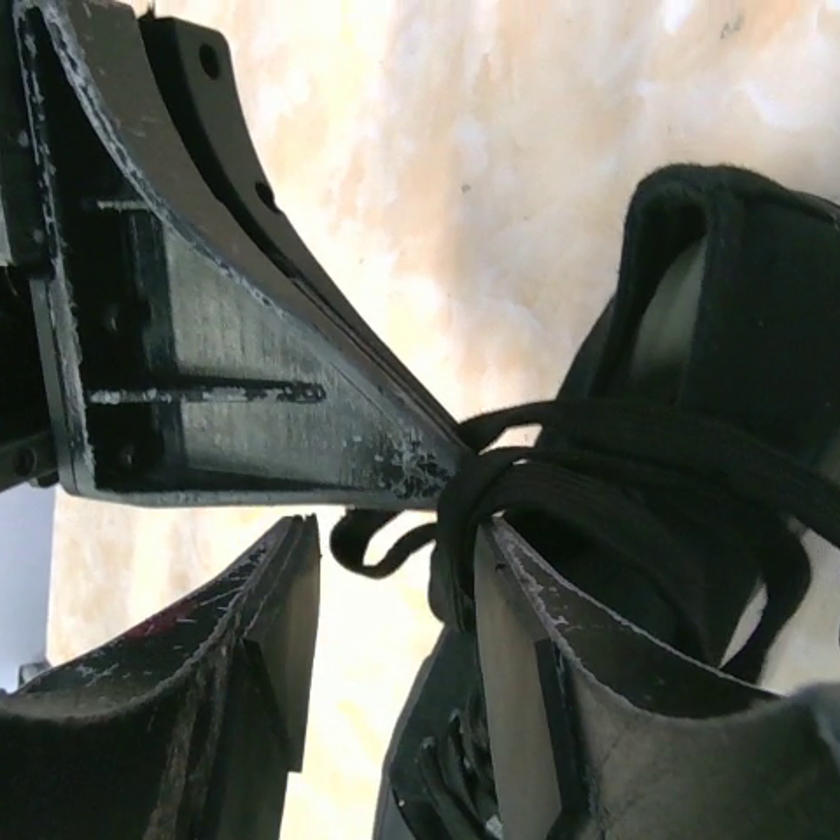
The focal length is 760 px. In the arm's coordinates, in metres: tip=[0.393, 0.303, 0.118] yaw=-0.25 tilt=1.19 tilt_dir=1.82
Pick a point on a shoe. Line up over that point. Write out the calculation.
Shoe: at (723, 410)
Spot straight below the gripper: (394, 529)
Gap right in the picture ≈ 0.048 m
Gap up in the picture ≈ 0.023 m
Picture right, in the arm's axes = (cos(yaw), sin(yaw)) = (cos(-0.25), sin(-0.25)) = (0.969, -0.247)
Picture up, in the arm's axes = (-sin(yaw), cos(yaw)) = (0.247, 0.969)
Move = gap right * picture right + gap up * picture up = 0.048 * (0.969, -0.247) + 0.023 * (0.247, 0.969) = (0.052, 0.010) m
Goal = tip + move = (0.393, 0.303) + (0.052, 0.010) = (0.445, 0.313) m
Length of the move = sqrt(0.052^2 + 0.010^2) = 0.053 m
Lined up before the move (within 0.02 m)? 0.053 >= 0.02, so no
